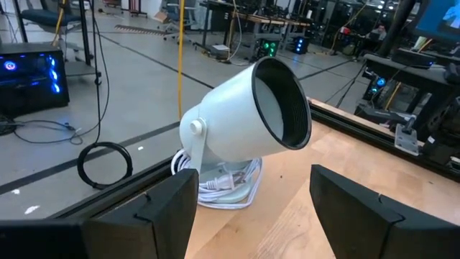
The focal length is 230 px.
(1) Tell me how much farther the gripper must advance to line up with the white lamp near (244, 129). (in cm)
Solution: That'd be 13.0cm.
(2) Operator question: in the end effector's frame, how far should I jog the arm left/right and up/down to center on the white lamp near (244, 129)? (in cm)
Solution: You'd move 0.3cm right and 2.5cm down.
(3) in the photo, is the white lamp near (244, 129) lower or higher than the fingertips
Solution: In the photo, the white lamp near (244, 129) appears higher than the fingertips.
